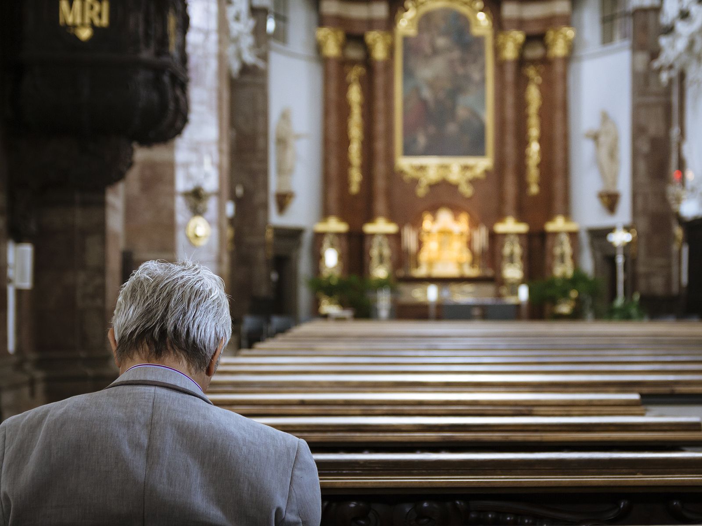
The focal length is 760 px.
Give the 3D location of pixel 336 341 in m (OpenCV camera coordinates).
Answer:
(-0.14, 0.74, 7.23)

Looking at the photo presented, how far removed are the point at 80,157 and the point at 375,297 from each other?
1299 cm

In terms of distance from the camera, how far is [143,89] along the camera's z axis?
19.8 ft

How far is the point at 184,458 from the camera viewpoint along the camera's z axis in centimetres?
142

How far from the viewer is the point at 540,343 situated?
6.74 m

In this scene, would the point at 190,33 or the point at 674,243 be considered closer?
the point at 190,33

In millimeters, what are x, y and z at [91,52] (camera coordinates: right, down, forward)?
(-2011, -1634, 5926)

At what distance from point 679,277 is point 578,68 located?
681cm

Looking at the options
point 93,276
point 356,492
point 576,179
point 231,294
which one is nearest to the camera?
point 356,492

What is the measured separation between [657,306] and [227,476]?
18.7 metres

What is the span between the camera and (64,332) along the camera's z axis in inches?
290

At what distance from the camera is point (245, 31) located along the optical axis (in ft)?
52.5

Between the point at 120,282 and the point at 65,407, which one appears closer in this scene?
the point at 65,407

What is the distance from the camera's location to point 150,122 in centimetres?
625

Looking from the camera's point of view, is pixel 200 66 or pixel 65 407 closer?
pixel 65 407

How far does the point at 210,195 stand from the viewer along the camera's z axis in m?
10.6

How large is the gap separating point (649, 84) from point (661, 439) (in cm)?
1846

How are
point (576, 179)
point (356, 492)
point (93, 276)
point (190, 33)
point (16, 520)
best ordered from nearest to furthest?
point (16, 520) → point (356, 492) → point (93, 276) → point (190, 33) → point (576, 179)

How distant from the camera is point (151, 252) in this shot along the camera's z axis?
34.5ft

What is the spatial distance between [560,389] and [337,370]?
1371 mm

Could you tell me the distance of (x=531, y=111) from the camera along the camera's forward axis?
70.4 ft

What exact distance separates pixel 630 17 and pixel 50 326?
17.6 m

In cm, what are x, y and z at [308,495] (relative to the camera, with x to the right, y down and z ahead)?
(-8, 46, 150)
